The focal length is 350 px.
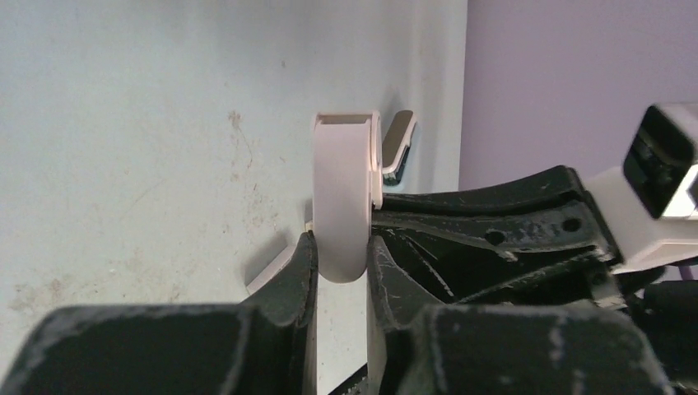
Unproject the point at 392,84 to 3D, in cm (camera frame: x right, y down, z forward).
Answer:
(5.3, -14.9, 46.2)

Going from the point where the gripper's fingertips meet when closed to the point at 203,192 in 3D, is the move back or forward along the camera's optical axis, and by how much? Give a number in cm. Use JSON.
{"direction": "forward", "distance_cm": 8.3}

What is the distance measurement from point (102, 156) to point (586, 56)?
33.06 inches

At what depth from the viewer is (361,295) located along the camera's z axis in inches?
16.68

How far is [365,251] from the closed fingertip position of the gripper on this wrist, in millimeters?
15

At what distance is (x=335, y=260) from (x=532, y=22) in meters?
0.837

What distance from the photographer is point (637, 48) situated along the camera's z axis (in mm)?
661

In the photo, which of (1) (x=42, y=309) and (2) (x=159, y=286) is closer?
(1) (x=42, y=309)

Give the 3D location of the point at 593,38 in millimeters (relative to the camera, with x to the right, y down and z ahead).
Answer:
(481, -319, 697)

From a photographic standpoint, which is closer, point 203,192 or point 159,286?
point 159,286

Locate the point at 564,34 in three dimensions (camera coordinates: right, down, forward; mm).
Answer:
(440, -340, 724)

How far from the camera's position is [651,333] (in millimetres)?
181

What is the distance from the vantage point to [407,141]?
1.465 ft

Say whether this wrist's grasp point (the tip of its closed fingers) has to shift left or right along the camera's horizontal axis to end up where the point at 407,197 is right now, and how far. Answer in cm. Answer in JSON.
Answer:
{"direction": "right", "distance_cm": 3.3}

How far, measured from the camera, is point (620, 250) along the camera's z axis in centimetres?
16.0

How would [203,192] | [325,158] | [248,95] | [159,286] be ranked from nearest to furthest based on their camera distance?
[325,158]
[159,286]
[203,192]
[248,95]

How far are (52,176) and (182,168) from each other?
6.6 cm

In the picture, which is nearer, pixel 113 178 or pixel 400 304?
pixel 400 304

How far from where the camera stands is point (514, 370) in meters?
0.031

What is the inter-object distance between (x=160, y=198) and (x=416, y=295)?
179 mm

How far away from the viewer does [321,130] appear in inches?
5.21

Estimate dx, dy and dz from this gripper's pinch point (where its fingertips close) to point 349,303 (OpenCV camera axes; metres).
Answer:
(0.000, 0.102, 0.253)

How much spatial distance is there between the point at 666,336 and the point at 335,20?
0.345 m

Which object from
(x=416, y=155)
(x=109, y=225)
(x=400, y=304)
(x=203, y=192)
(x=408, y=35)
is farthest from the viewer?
(x=416, y=155)

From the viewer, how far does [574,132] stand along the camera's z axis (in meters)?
0.715

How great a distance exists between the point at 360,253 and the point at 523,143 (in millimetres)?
744

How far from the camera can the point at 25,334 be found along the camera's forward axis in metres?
0.158
